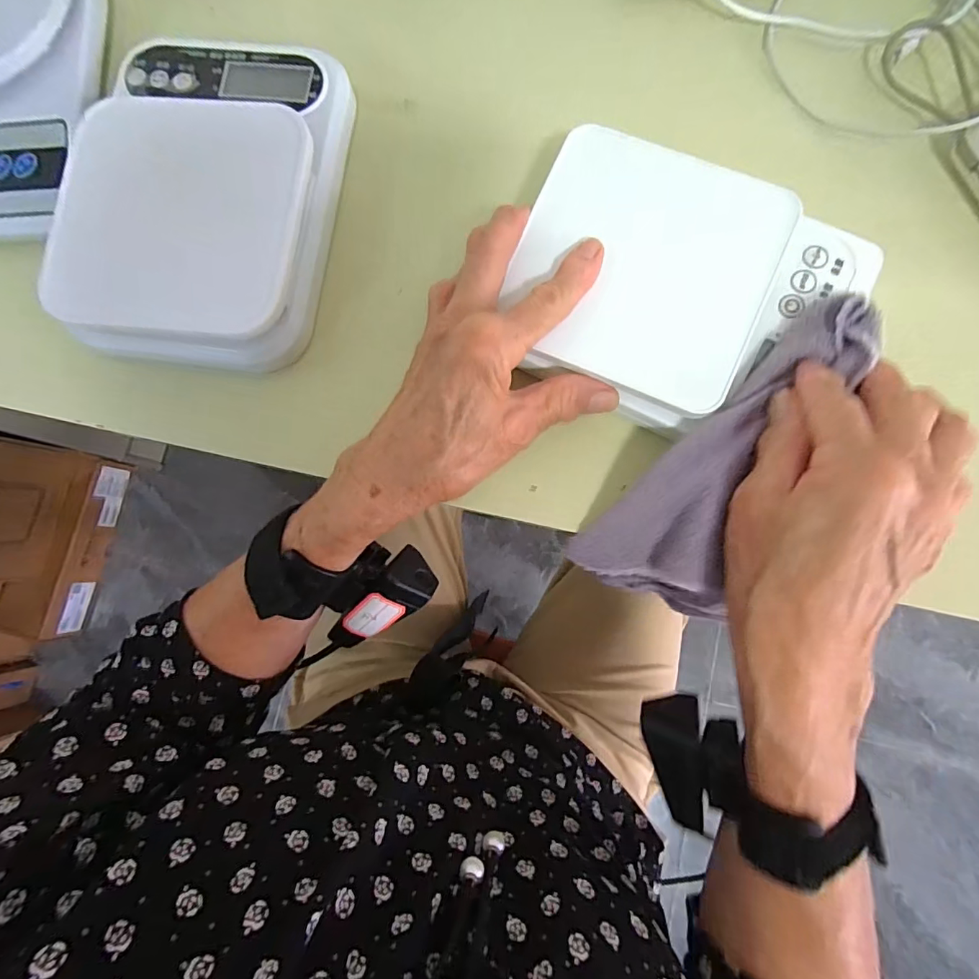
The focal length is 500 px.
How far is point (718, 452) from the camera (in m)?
0.23
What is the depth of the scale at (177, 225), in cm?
28.8
